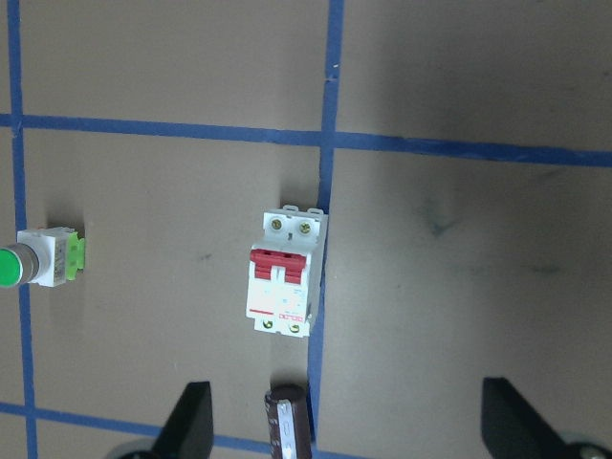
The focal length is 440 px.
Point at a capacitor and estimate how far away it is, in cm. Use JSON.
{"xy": [285, 401], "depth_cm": 31.2}
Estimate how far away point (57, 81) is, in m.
0.33
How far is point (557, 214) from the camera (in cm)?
29.1
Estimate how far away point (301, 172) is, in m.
0.31
